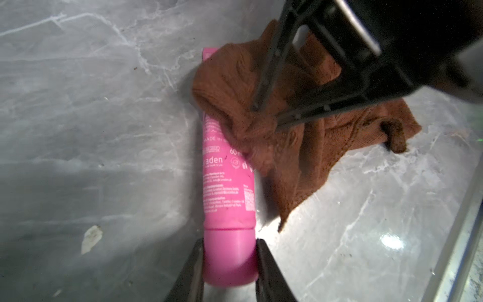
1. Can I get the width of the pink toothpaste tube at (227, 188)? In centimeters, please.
2.9 cm
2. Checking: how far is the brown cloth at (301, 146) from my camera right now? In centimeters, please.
11.3 cm
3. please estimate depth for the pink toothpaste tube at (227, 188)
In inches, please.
3.6 in
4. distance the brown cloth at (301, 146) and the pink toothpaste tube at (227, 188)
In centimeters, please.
5.8 cm
